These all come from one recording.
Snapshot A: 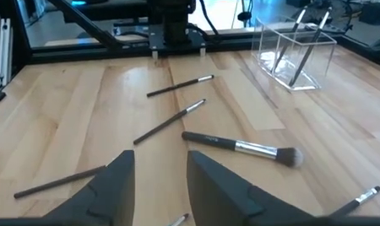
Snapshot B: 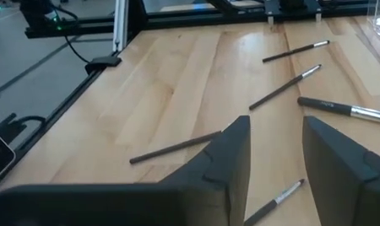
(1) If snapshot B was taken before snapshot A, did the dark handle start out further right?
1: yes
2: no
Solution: 1
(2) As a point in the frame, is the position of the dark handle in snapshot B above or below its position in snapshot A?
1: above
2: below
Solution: 1
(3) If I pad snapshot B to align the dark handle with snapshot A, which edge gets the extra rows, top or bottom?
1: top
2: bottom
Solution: 1
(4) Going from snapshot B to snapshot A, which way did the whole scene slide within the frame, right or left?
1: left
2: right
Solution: 1
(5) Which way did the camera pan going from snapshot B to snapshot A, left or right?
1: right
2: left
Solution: 1
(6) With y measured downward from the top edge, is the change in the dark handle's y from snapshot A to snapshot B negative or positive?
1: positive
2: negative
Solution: 2
